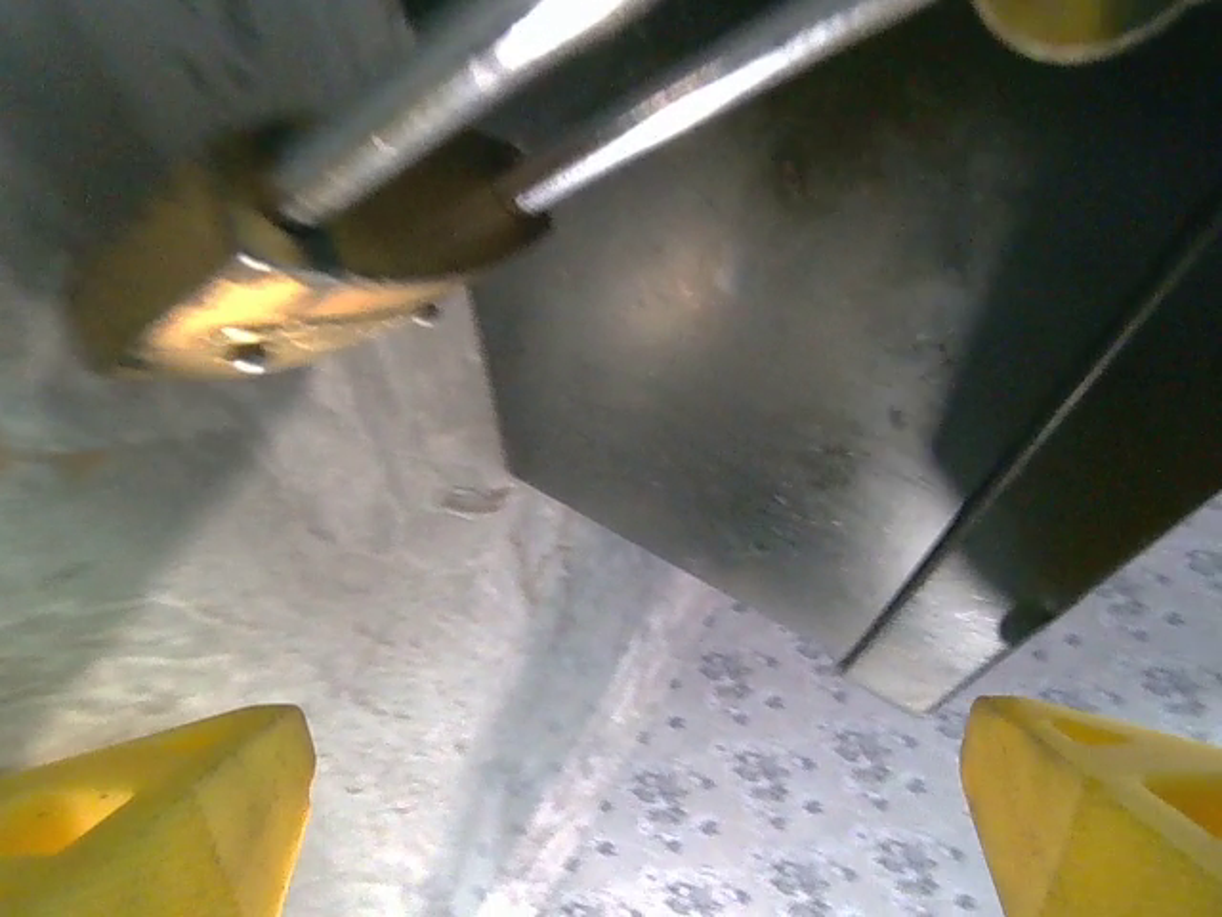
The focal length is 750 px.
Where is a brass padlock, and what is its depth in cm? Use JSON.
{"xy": [247, 297], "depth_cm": 4.8}
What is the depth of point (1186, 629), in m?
0.632
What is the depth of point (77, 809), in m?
0.072
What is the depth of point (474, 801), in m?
0.235
